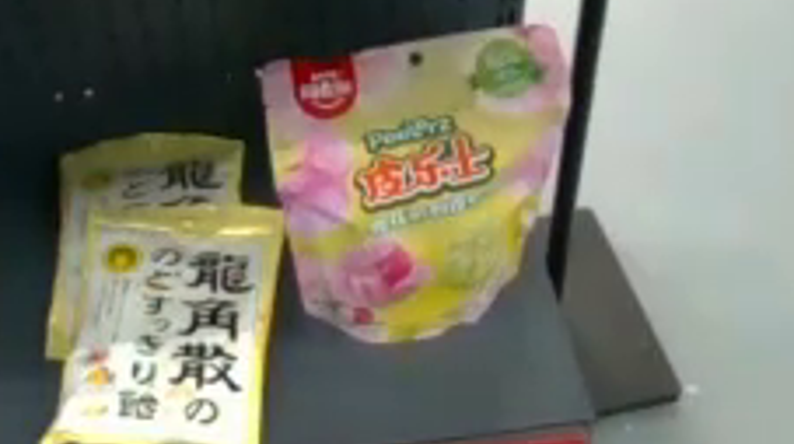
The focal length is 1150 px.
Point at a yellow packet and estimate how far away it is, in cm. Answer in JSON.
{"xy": [166, 368], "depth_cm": 71.5}
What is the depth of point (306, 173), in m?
0.66
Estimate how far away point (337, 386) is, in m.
0.73
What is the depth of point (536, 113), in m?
0.65
